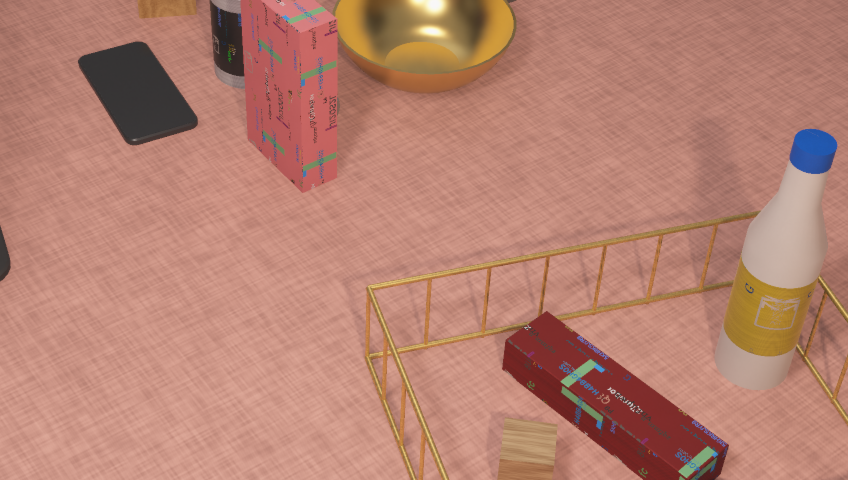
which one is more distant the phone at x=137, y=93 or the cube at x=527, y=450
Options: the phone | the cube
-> the phone
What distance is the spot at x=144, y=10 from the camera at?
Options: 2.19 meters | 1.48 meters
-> 1.48 meters
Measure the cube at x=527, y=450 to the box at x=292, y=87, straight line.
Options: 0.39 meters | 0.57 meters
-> 0.39 meters
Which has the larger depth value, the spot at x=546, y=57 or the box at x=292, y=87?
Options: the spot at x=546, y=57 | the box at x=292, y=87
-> the spot at x=546, y=57
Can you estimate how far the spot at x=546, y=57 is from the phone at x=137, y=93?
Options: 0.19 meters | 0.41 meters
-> 0.41 meters
